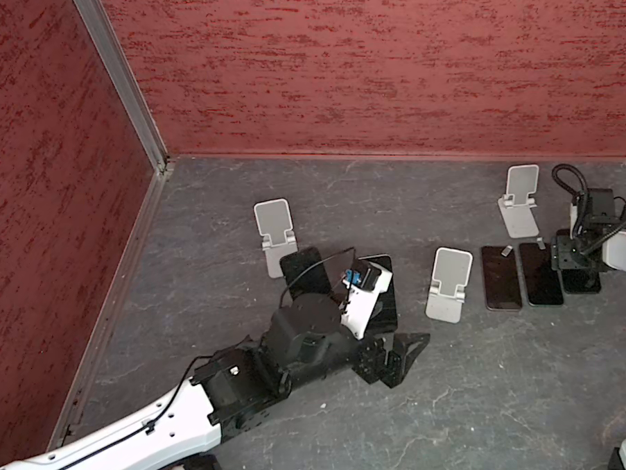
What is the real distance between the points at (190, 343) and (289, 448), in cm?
26.9
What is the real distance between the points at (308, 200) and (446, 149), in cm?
37.1
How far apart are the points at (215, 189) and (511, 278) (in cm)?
69.5
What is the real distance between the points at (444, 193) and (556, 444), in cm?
56.0
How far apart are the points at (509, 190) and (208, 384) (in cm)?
74.9
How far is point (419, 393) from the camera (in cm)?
87.7
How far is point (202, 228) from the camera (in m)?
1.104
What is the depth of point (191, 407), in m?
0.505
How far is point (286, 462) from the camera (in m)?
0.806
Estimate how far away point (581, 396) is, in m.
0.879
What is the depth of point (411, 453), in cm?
81.7
